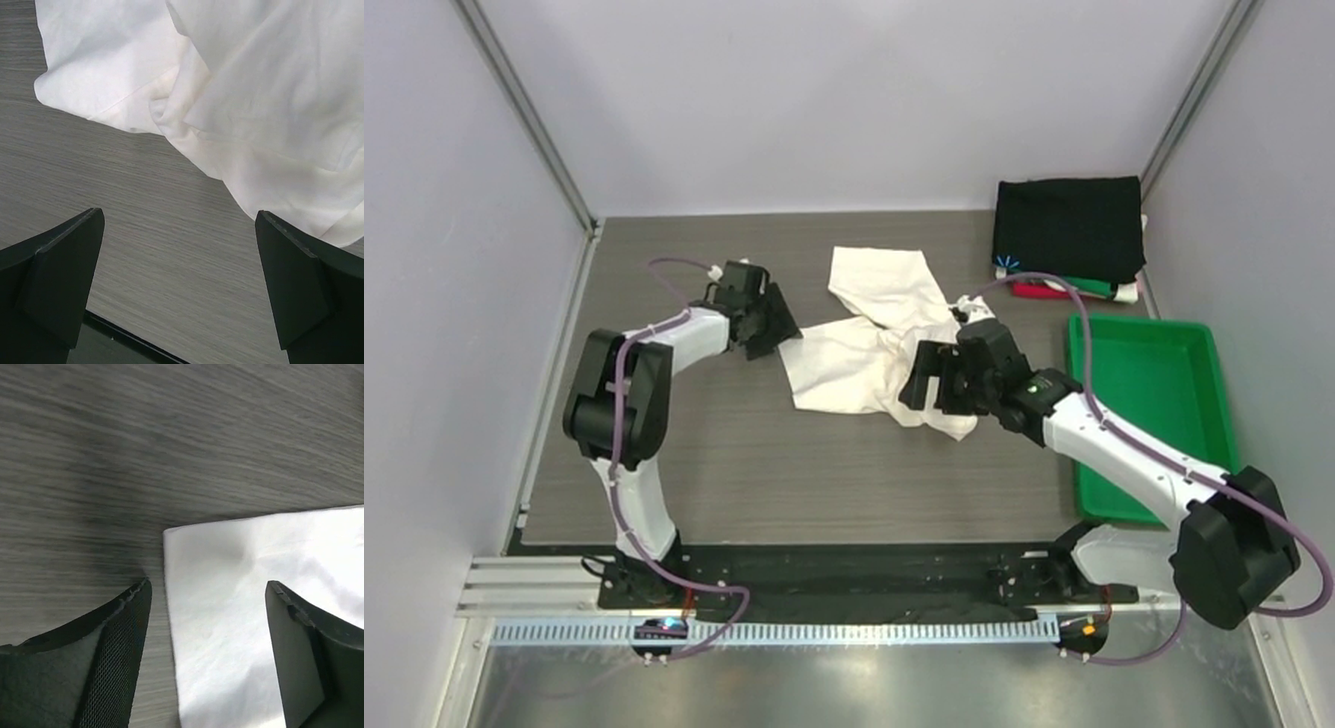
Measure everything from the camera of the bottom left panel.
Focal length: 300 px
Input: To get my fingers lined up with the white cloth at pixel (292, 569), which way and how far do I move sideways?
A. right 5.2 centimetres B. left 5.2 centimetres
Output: A
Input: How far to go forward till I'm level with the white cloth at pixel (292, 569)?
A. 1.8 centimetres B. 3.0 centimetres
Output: B
